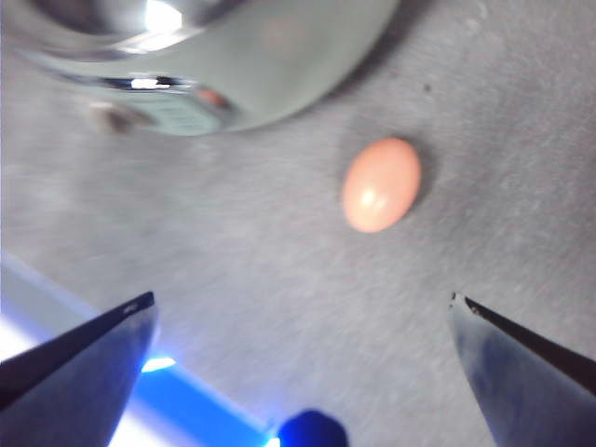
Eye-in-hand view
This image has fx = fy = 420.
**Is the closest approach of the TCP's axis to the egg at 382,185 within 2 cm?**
No

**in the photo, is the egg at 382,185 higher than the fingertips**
Yes

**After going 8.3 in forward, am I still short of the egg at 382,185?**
No

